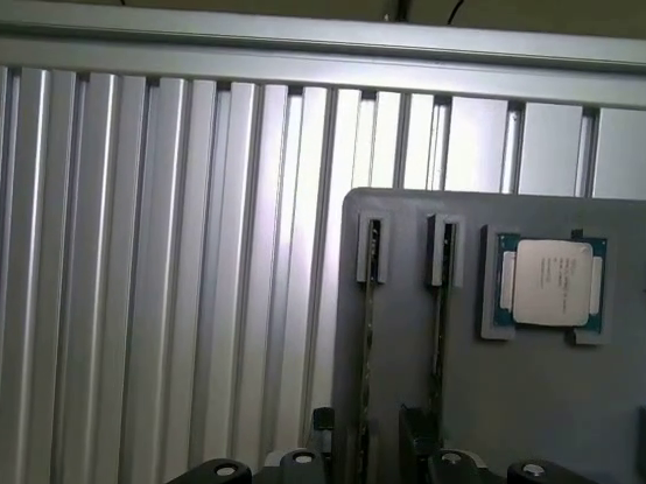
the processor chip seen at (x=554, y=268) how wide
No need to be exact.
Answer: 4 centimetres
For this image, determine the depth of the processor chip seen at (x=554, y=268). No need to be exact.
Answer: 22 centimetres
